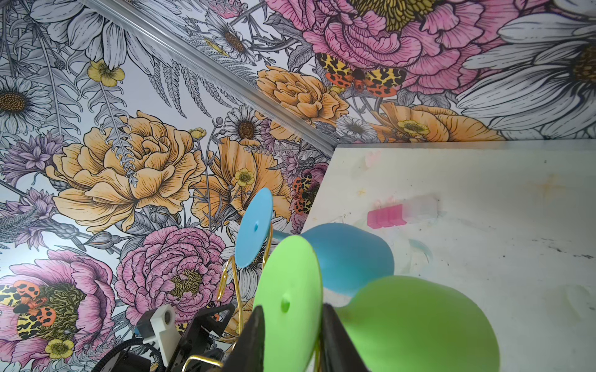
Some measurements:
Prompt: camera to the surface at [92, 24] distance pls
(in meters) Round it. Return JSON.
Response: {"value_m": 0.48}

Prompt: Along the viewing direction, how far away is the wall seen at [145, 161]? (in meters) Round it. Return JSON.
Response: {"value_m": 0.58}

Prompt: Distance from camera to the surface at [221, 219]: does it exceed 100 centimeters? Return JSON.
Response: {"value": false}

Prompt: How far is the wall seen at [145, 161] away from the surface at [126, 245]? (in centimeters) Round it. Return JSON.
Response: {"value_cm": 23}

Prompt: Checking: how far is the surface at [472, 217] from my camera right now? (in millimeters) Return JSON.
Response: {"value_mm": 343}

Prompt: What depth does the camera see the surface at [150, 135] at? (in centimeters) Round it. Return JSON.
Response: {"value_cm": 57}

